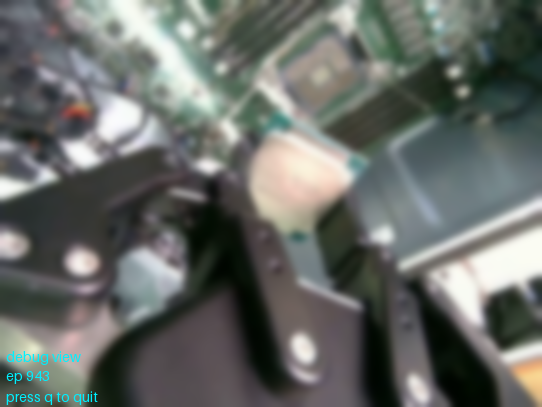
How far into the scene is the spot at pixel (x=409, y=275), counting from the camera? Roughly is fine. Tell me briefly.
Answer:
The depth of the spot at pixel (x=409, y=275) is 8 inches.
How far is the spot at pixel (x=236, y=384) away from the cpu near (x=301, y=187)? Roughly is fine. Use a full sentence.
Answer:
A string stretched from the spot at pixel (x=236, y=384) to the cpu near (x=301, y=187) would measure 4 inches.
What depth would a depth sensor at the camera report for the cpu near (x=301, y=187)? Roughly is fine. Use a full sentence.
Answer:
The distance from the camera to the cpu near (x=301, y=187) is 6 inches.
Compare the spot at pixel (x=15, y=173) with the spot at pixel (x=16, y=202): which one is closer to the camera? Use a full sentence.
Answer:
Checking the spot at pixel (x=15, y=173) against the spot at pixel (x=16, y=202), the one with less depth is the spot at pixel (x=16, y=202).
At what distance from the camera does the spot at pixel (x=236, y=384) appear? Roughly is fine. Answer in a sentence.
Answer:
The distance between the camera and the spot at pixel (x=236, y=384) comes out to 2 inches.
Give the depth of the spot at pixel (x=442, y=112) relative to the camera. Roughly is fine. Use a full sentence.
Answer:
Relative to the camera, the spot at pixel (x=442, y=112) sits at a depth of 12 inches.
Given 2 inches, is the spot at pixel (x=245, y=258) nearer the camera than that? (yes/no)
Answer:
No
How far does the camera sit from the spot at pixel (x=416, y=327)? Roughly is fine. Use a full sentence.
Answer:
The camera is separated from the spot at pixel (x=416, y=327) by 3 inches.
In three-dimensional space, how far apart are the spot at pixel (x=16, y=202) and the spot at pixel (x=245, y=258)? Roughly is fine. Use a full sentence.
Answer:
A straight line from the spot at pixel (x=16, y=202) to the spot at pixel (x=245, y=258) would be 2 inches long.
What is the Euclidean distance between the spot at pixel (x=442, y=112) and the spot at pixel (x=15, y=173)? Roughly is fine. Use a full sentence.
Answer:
As the crow flies, the spot at pixel (x=442, y=112) to the spot at pixel (x=15, y=173) is 14 inches.
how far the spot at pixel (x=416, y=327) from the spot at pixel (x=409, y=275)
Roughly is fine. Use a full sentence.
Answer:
The vector from the spot at pixel (x=416, y=327) to the spot at pixel (x=409, y=275) has a length of 5 inches.
